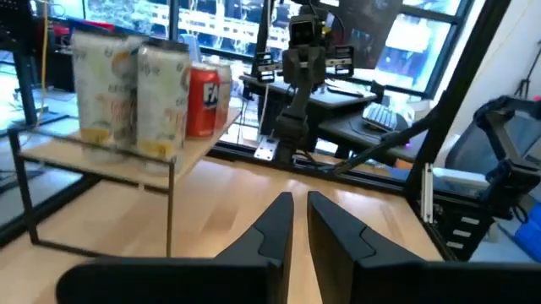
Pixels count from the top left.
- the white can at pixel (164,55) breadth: 54 mm
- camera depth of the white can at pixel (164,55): 287 mm
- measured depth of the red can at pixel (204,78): 426 mm
